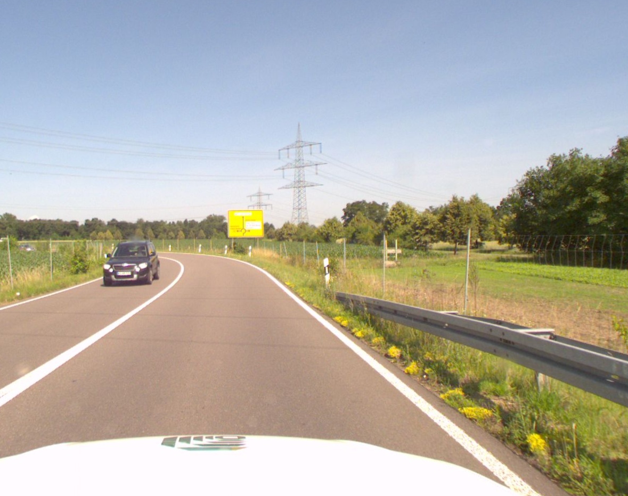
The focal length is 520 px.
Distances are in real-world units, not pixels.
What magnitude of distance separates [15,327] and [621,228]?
39227mm

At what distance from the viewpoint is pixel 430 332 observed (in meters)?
7.12

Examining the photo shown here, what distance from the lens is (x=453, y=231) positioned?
6735cm

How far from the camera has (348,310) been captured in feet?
35.1

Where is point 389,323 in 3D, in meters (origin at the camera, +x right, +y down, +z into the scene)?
(1.08, 1.19, 8.73)

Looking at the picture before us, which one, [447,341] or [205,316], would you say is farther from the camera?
[205,316]

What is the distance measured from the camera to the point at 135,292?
15211 mm

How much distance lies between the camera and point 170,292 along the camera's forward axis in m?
14.9

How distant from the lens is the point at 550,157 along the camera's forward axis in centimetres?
4813

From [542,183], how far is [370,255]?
15845 millimetres

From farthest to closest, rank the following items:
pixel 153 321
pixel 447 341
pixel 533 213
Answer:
pixel 533 213 → pixel 153 321 → pixel 447 341

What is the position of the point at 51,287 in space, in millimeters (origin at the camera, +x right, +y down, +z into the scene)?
(-9180, 1396, 16534)

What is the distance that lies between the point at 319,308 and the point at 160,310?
3.51 m

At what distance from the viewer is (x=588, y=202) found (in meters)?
40.5

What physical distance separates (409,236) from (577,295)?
5216cm

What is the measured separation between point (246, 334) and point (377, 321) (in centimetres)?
234

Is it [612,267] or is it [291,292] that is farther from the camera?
[612,267]

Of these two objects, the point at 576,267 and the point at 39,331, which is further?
the point at 576,267

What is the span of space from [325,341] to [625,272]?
104ft

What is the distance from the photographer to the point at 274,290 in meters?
15.3

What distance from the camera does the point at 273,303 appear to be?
1244 centimetres

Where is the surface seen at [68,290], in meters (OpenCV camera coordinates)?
(-8.43, 1.47, 16.38)

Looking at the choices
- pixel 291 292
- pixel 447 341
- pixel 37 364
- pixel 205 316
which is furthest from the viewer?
pixel 291 292
